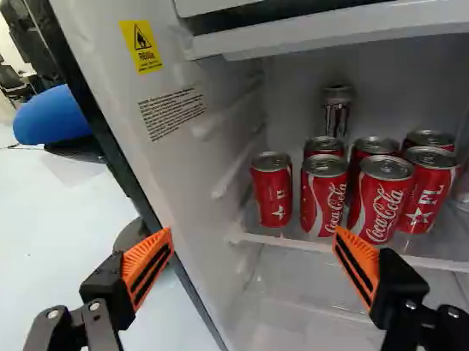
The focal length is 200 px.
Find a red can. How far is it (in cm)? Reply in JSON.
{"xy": [323, 169], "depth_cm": 24.0}
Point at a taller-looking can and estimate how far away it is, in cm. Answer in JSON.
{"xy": [270, 167], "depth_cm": 25.9}
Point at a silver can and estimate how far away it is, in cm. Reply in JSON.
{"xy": [337, 101], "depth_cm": 34.8}
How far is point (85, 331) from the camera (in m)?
0.092
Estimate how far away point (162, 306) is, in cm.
60.3
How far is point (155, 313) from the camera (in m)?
0.587
